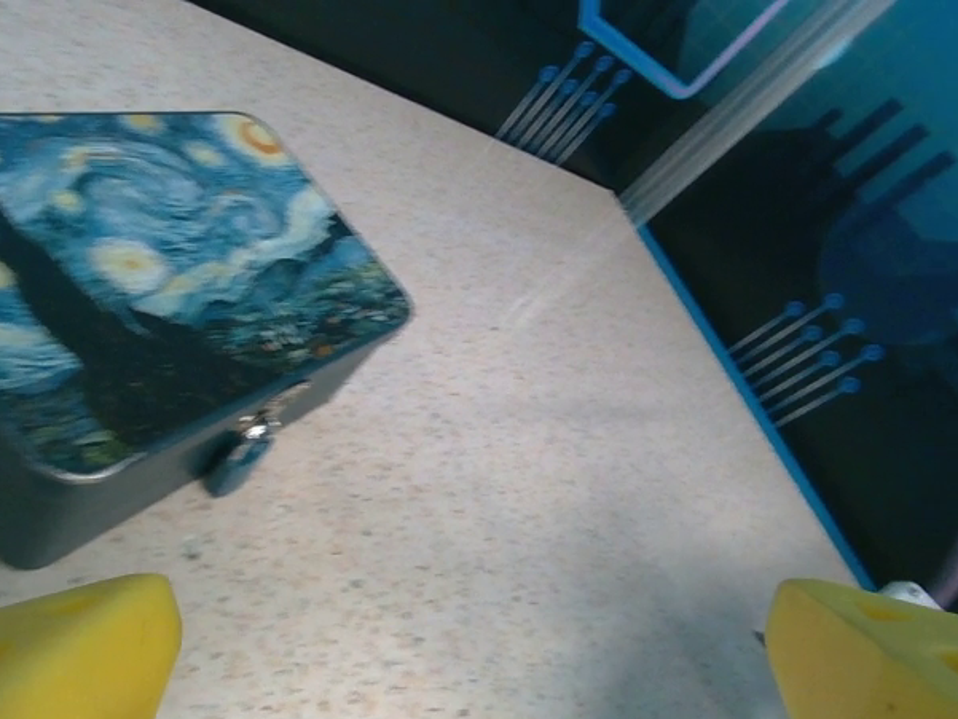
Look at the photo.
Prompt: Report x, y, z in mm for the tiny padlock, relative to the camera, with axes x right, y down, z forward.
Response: (-88, 31, 245)

